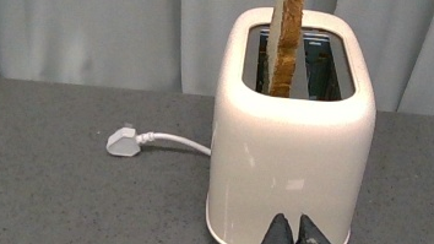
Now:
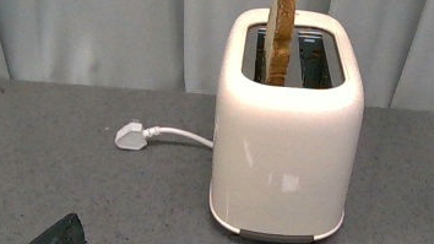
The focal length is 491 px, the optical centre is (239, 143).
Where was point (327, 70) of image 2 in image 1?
[335, 77]
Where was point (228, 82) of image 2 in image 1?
[228, 91]
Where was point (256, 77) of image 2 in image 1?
[258, 84]
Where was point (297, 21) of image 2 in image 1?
[303, 23]
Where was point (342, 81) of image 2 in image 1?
[352, 92]
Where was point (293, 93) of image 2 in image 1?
[299, 105]
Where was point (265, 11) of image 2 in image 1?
[268, 11]
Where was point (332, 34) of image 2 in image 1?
[340, 38]
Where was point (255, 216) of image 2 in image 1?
[255, 235]
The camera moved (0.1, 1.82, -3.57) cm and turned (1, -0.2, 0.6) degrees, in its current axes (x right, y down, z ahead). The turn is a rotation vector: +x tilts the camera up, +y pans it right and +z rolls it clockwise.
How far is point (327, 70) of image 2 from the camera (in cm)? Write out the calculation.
In image 1: (335, 77)
Lens distortion: small
With the camera's turn undone = (335, 77) rotated by (-1, 0.2, -0.6) degrees = (336, 85)
Parallax in y = 85 - 70 = 15 px
Pixels from centre = 85 - 143 = -58 px
Depth = (focal length · move down - pixels from centre · move ahead) / parallax = (491 · 1.82 - (-58) · (-3.57)) / 15 = (893.62 - 207.06) / 15 = 686.56 / 15 = 45.8 cm
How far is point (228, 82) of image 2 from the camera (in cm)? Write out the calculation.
In image 1: (228, 91)
Lens distortion: small
With the camera's turn undone = (228, 91) rotated by (-1, 0.2, -0.6) degrees = (229, 100)
Parallax in y = 100 - 82 = 18 px
Pixels from centre = 100 - 143 = -43 px
Depth = (focal length · move down - pixels from centre · move ahead) / parallax = (491 · 1.82 - (-43) · (-3.57)) / 18 = (893.62 - 153.51) / 18 = 740.11 / 18 = 41.1 cm
